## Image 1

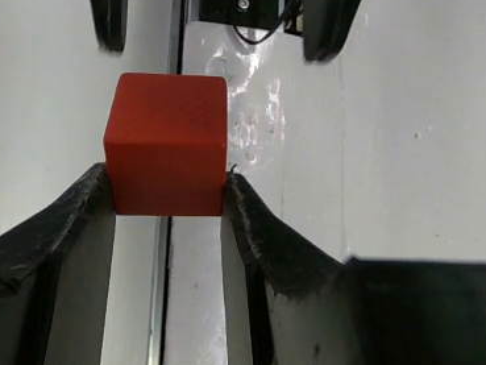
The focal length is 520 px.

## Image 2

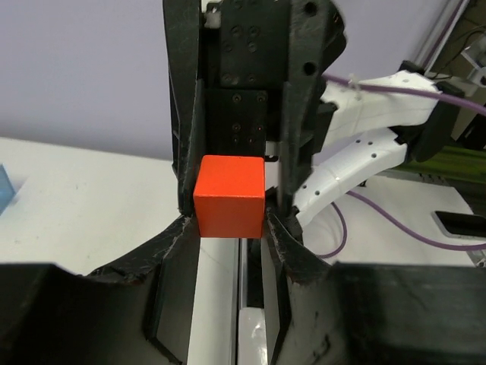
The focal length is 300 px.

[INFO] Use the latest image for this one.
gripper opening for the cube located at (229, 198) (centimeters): 3.0
